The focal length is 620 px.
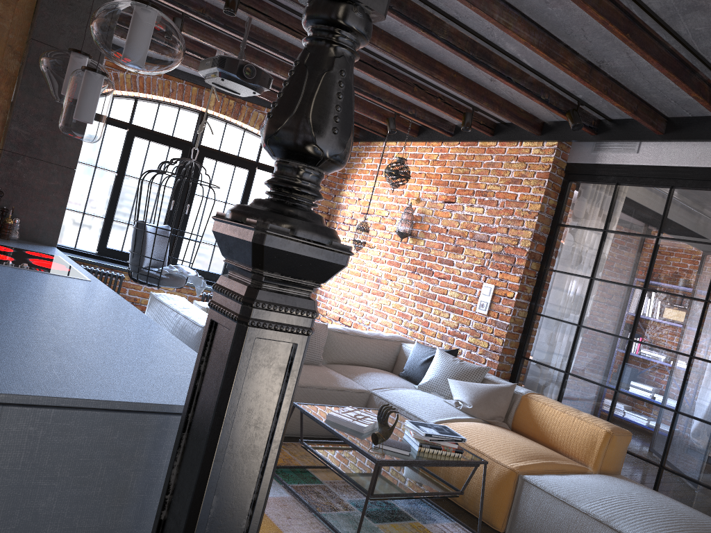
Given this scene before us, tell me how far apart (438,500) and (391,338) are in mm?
1992

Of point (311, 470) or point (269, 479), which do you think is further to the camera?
point (311, 470)

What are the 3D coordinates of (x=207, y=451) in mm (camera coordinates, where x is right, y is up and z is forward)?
(-253, -308, 1049)

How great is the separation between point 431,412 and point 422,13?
247 cm

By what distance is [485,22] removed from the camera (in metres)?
3.48

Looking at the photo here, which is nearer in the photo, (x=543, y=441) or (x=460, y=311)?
(x=543, y=441)

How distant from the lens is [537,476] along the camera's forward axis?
3.36 meters

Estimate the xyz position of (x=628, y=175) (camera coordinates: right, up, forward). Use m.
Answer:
(2.03, 0.71, 4.60)

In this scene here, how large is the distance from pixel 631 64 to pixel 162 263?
4.12 metres

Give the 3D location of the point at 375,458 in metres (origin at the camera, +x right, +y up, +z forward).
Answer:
(0.09, -0.84, 2.75)

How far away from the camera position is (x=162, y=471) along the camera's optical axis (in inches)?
53.2

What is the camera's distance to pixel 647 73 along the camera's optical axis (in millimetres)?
3598

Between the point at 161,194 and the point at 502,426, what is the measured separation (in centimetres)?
4157

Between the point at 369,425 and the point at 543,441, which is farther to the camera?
the point at 543,441

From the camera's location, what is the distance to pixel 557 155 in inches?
196

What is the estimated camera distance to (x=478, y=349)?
518 cm

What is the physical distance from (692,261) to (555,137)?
1.43 metres

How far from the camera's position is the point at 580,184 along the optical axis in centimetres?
494

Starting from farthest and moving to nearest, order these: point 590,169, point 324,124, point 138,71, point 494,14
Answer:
point 590,169 > point 494,14 > point 138,71 > point 324,124

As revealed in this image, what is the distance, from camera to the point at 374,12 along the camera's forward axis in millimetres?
1107

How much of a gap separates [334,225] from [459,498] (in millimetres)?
4167

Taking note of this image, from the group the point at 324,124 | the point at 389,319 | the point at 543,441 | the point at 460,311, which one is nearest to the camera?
the point at 324,124

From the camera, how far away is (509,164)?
5.29m
